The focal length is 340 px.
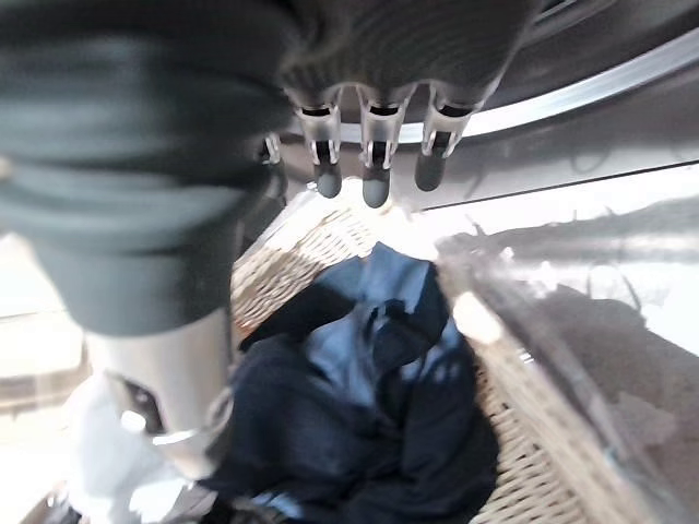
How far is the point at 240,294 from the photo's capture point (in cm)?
29.2

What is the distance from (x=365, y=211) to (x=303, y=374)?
12.7 centimetres

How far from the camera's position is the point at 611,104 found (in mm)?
304

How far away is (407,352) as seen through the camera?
6.38 inches

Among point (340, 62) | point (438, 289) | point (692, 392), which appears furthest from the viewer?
point (692, 392)

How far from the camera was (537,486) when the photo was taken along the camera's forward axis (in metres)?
0.214

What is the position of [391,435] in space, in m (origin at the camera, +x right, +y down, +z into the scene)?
(0.029, 0.078, 0.171)

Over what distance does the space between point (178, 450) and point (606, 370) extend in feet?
1.815

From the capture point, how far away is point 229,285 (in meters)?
0.069

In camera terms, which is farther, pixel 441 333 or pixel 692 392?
pixel 692 392

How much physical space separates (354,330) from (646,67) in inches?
12.56

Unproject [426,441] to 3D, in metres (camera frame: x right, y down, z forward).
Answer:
(0.045, 0.080, 0.169)

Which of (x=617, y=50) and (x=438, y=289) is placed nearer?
(x=438, y=289)

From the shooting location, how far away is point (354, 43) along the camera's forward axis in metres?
0.063

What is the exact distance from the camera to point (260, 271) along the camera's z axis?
0.283m

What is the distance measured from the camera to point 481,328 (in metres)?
0.183

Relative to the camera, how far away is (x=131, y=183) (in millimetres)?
48

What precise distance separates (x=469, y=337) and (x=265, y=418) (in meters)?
0.114

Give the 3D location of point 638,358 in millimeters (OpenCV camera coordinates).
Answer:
(385, 102, 435)

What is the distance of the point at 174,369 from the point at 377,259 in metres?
0.154

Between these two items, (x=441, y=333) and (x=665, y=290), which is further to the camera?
(x=665, y=290)

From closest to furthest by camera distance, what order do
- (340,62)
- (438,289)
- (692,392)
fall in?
(340,62) → (438,289) → (692,392)

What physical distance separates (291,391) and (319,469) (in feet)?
0.128
